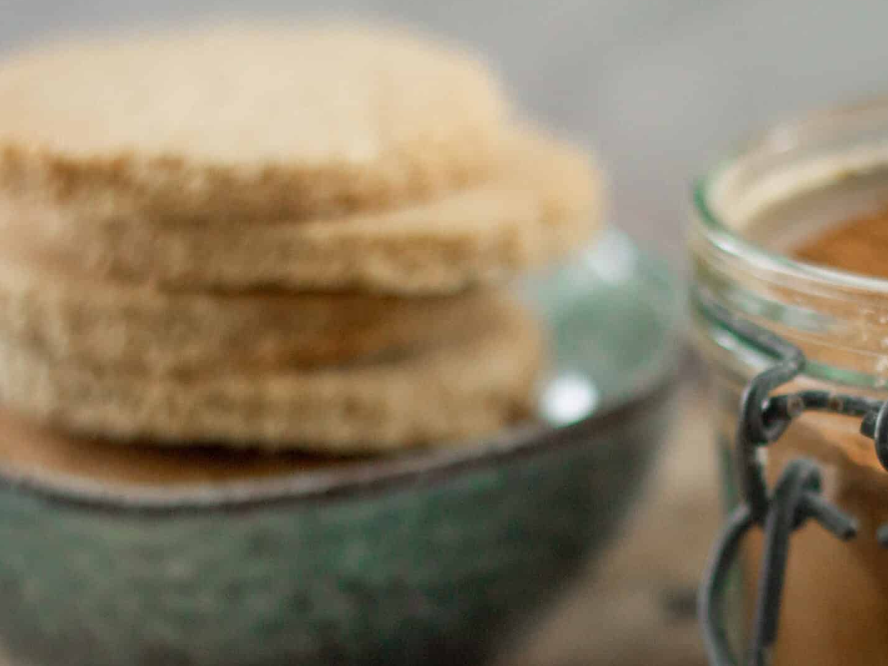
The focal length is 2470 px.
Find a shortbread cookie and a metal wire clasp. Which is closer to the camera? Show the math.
Shortbread cookie: at (368, 242), depth ≈ 30.7 cm
Metal wire clasp: at (781, 524), depth ≈ 27.8 cm
Comparison: 27.8 < 30.7
Closer: metal wire clasp
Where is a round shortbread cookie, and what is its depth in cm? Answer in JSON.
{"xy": [222, 123], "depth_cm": 31.5}
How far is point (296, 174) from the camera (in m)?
0.302
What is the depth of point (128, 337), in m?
0.315
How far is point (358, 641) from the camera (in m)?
0.319
